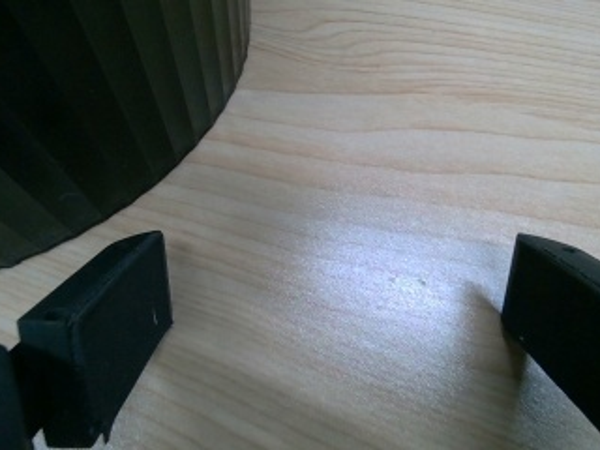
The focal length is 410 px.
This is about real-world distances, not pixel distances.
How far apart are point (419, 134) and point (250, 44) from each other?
0.07m

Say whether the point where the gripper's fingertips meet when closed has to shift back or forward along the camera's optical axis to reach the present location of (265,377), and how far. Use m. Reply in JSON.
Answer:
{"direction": "back", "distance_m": 0.019}

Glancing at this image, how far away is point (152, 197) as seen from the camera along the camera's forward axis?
0.381 ft

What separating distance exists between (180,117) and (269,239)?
0.04m

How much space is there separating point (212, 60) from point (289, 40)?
4.7 cm

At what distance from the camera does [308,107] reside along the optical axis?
133 millimetres

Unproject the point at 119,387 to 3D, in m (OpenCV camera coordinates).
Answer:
(-0.030, 0.027, 0.068)

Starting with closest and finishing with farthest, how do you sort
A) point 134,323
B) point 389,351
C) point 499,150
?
point 134,323, point 389,351, point 499,150

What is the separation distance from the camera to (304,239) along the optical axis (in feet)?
0.36

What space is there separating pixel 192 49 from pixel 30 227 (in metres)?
0.06

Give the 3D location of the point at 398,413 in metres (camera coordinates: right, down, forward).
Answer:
(0.022, 0.042, 0.090)

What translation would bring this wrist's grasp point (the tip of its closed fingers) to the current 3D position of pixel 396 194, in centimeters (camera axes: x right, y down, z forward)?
(1.9, -1.5, 0.5)

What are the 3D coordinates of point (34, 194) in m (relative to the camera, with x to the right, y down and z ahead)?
(-0.056, -0.007, 0.086)

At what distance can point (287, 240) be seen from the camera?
0.361 ft

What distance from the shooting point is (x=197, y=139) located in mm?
123

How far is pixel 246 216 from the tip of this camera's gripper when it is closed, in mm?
26

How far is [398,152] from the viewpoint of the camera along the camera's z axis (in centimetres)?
12.4

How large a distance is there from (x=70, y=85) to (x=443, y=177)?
0.10 meters

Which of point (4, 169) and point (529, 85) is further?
point (529, 85)

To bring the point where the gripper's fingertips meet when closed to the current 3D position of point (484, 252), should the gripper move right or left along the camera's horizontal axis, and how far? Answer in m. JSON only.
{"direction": "right", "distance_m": 0.040}

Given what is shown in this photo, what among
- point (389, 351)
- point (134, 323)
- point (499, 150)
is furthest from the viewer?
point (499, 150)

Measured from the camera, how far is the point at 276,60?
144 millimetres

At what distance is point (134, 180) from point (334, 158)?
5.7cm

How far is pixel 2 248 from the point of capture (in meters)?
0.10

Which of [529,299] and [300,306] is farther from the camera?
[300,306]

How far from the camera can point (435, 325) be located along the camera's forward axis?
0.10m
